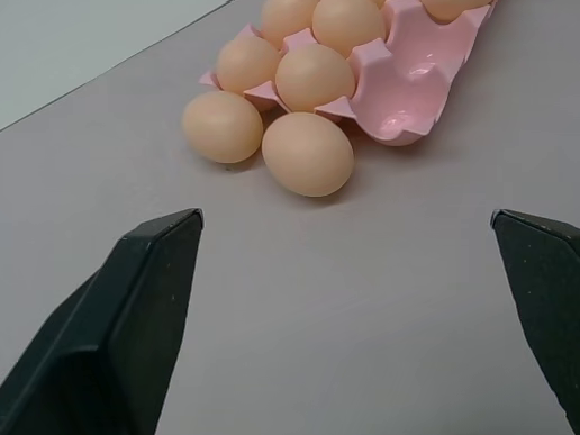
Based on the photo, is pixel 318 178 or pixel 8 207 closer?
pixel 318 178

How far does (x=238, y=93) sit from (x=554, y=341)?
198 mm

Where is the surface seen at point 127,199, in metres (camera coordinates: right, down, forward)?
(-0.089, -0.010, 0.246)

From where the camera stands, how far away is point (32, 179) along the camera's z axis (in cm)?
27.5

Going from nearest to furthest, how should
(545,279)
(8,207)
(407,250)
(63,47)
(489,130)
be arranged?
(545,279) → (407,250) → (489,130) → (8,207) → (63,47)

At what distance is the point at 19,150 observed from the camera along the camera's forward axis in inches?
11.63

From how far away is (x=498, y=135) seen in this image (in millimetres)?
218

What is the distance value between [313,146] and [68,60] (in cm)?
26.1

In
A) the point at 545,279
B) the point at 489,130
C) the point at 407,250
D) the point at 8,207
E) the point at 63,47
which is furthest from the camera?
the point at 63,47

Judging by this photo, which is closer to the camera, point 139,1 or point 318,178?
point 318,178

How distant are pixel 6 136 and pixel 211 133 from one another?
17.7 cm

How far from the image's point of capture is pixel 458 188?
0.203 meters

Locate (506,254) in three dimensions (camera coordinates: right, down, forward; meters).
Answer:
(0.048, 0.008, 0.097)

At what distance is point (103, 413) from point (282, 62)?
19.3 cm

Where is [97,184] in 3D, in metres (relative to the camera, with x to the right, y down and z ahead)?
(-0.111, -0.019, 0.259)

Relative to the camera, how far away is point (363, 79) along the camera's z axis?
0.745 ft

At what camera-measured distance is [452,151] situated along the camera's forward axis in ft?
0.717

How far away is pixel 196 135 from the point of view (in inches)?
9.00

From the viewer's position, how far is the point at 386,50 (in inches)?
8.86

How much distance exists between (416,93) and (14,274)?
228 mm

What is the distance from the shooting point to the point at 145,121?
0.935ft

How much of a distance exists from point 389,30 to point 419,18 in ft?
0.060
